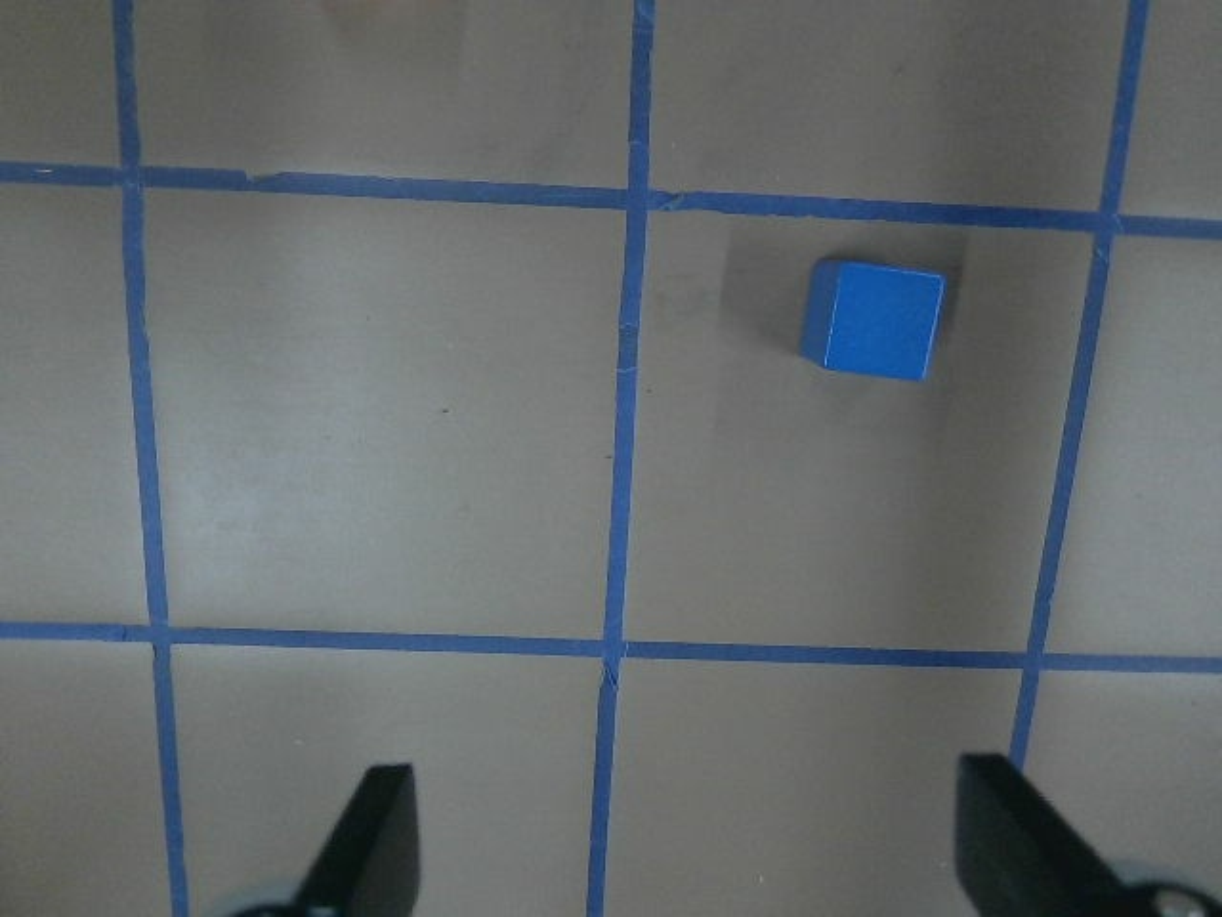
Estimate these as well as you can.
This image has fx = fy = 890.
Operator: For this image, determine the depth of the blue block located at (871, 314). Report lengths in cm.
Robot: 41 centimetres
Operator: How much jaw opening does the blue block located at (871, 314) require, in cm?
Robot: 6 centimetres
